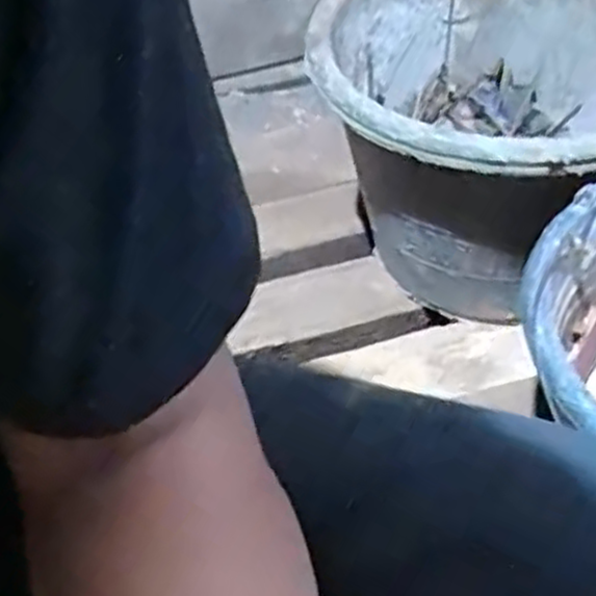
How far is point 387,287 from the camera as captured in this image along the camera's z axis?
699mm

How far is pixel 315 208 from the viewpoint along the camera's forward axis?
2.517 feet

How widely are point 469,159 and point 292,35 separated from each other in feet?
2.220

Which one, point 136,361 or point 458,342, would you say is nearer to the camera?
point 136,361

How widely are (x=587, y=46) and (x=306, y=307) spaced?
32.5cm

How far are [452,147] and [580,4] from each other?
25.7 centimetres

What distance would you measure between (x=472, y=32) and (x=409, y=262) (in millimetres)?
226

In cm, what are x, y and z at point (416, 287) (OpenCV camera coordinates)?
(10.0, -0.9, 68.8)

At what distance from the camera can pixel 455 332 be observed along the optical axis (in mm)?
658

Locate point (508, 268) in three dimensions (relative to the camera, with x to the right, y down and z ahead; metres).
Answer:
(0.148, -0.021, 0.573)

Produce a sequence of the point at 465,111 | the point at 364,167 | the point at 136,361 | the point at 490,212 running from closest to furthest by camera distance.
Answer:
the point at 136,361 < the point at 490,212 < the point at 364,167 < the point at 465,111

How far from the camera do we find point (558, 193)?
48.5cm

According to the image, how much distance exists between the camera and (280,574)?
0.266 metres

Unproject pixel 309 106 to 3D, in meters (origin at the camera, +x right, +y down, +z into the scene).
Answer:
(0.015, -0.246, 1.077)

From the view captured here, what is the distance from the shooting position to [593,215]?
0.496 meters

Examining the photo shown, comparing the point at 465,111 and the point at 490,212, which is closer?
the point at 490,212

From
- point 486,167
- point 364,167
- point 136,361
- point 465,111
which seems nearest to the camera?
point 136,361

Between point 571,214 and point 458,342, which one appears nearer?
point 571,214

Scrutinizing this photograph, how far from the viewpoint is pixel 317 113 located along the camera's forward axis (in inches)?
42.21

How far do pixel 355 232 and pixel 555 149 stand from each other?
0.289 m

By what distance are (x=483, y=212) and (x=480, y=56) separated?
0.281 metres

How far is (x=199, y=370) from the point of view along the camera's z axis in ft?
0.851

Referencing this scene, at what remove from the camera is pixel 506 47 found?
0.768 metres
